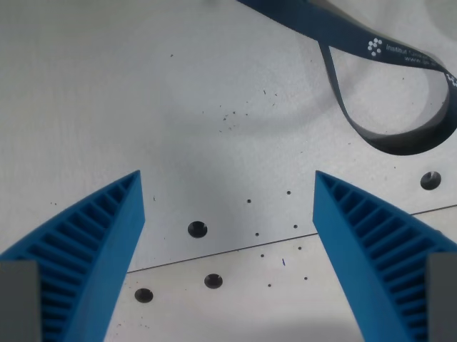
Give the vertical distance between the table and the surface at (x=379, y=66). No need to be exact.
0 millimeters
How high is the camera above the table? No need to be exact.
344 millimeters
